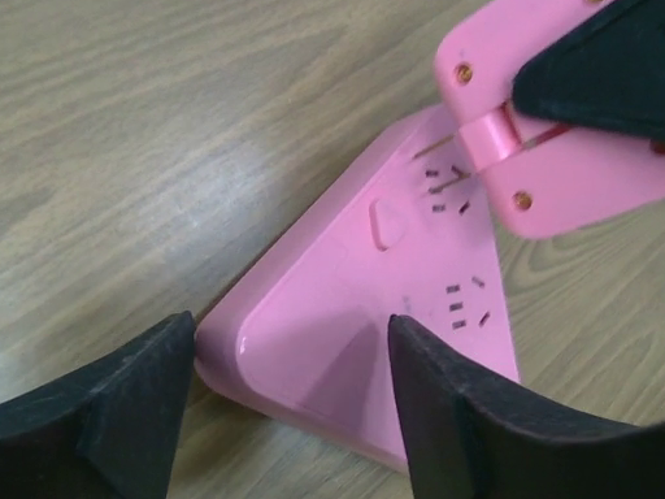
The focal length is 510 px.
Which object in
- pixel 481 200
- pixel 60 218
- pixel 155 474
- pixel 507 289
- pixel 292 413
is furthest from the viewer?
pixel 507 289

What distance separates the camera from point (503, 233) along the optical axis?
0.24m

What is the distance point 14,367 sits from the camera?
0.493 feet

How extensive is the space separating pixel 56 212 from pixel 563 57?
0.15 metres

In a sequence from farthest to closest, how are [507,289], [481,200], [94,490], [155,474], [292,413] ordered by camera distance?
[507,289] > [481,200] > [292,413] > [155,474] > [94,490]

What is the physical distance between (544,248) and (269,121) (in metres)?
0.15

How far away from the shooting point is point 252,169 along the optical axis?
0.629 feet

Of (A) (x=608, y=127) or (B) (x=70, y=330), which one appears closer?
(A) (x=608, y=127)

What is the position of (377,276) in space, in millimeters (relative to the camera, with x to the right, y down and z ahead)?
(14, 8, 159)

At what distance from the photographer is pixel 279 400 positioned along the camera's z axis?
5.29 inches

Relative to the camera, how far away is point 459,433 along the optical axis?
0.268 feet

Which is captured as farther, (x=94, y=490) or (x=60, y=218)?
(x=60, y=218)

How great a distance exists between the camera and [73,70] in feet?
0.56

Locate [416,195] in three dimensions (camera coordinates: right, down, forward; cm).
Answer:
(2.8, -1.8, 17.1)

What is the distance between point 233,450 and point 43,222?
99mm

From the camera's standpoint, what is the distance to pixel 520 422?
0.07m

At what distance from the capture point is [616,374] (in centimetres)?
25.9

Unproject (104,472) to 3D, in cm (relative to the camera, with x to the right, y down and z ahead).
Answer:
(-3.9, 3.9, 8.4)

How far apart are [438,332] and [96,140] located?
0.433 ft

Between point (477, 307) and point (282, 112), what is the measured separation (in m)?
0.10

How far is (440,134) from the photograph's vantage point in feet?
0.59

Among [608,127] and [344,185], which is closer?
[608,127]

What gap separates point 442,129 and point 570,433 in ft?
0.45
